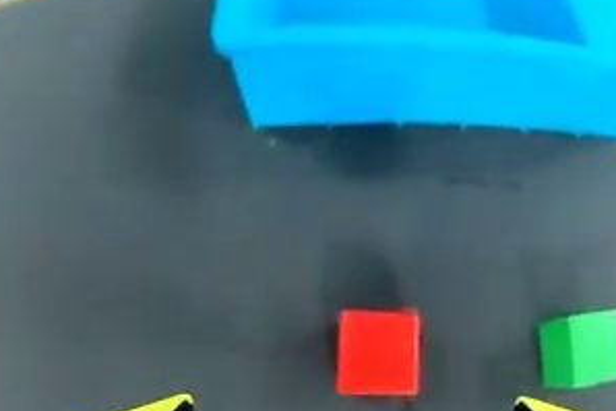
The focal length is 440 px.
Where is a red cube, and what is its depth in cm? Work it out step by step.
Location: (377, 350)
Opposite edges: (378, 310), (378, 397)
Size in the image = 397 - 310 = 87 px
Real size: about 3.2 cm
Depth = focal length * real size / size in the image = 440 * 3.2 / 87 = 16.2 cm
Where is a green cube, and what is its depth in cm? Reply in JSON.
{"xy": [581, 350], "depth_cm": 15.9}
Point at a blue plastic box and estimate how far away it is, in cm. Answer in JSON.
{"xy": [439, 79], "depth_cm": 17.8}
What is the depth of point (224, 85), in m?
0.22
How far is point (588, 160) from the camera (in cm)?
21.8
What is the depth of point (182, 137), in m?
0.21
